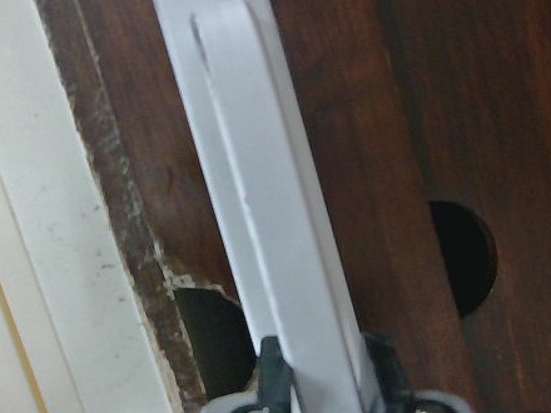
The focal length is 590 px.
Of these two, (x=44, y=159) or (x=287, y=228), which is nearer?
(x=287, y=228)

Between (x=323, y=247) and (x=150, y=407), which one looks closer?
(x=323, y=247)

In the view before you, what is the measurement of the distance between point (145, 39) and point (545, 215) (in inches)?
5.28

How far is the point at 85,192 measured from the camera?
0.182 meters

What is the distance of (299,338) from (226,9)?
3.08 inches

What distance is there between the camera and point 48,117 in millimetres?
180

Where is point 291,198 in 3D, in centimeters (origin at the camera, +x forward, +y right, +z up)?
(13.7, 0.4, 0.2)

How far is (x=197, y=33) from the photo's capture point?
14.4 centimetres

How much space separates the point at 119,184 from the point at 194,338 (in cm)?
5.2

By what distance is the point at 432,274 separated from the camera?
183 mm

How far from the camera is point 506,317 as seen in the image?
18.5 centimetres

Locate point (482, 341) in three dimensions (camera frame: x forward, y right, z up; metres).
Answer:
(0.186, 0.066, -0.043)

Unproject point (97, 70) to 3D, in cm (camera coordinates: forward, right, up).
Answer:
(17.5, -5.3, 4.0)

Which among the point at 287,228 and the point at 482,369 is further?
the point at 482,369

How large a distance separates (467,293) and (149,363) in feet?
0.339

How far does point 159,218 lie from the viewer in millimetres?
178

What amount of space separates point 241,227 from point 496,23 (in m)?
0.102

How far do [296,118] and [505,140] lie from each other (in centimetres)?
7.4

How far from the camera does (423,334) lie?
184 mm

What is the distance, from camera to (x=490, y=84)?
0.180m

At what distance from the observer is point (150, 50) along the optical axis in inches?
6.86
